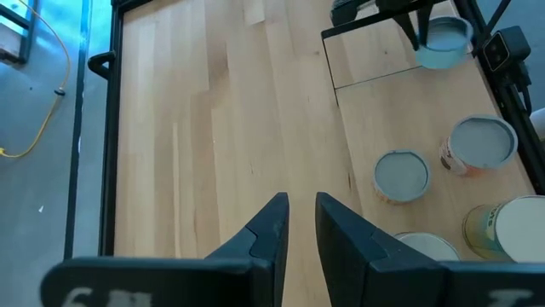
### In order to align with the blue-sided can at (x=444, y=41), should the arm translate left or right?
right

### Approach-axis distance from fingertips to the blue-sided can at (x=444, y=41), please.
29.1 centimetres

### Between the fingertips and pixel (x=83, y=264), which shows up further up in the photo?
the fingertips

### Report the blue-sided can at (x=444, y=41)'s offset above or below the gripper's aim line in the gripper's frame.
up by 7.5 centimetres

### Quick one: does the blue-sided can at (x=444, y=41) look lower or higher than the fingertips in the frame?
higher

